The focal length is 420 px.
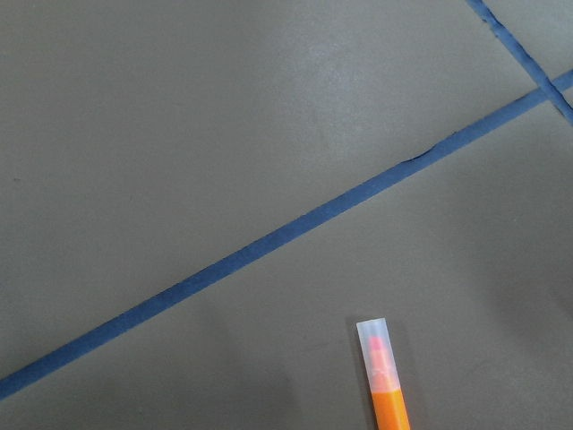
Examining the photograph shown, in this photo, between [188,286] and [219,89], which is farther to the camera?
[219,89]

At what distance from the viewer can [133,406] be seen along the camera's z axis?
22.3 centimetres

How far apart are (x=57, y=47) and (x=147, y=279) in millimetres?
176

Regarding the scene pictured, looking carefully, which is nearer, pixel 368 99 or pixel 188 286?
pixel 188 286

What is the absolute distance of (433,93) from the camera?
272mm

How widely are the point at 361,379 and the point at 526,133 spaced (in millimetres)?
184

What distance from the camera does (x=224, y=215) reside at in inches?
9.89

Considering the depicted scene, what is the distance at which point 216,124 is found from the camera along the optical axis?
268mm

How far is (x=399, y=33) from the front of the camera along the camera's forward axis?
0.935 feet

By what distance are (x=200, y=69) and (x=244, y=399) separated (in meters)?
0.207

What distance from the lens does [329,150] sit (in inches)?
10.31

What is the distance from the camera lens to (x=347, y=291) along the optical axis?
0.238 meters

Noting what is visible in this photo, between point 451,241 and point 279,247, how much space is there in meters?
0.101

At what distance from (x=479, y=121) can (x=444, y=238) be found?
8.2cm

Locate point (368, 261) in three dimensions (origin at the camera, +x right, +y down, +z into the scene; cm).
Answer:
(4.7, 2.6, 24.3)

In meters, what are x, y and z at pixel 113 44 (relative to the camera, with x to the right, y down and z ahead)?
(-0.119, -0.118, 0.285)

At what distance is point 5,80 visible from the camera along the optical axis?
278mm

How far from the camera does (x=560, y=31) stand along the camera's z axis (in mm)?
284

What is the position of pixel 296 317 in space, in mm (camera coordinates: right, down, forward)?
(6, 56, 235)

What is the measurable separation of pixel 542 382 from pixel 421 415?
0.226ft
